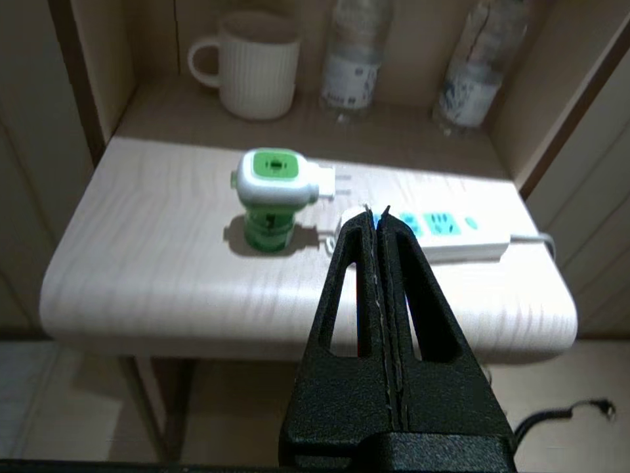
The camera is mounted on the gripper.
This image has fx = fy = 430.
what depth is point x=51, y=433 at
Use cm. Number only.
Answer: 90.1
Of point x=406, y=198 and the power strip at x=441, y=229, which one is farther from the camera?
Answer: point x=406, y=198
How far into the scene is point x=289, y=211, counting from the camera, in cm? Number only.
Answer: 34.2
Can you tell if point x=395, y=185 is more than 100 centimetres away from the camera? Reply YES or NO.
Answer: NO
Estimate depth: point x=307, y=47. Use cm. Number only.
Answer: 53.2
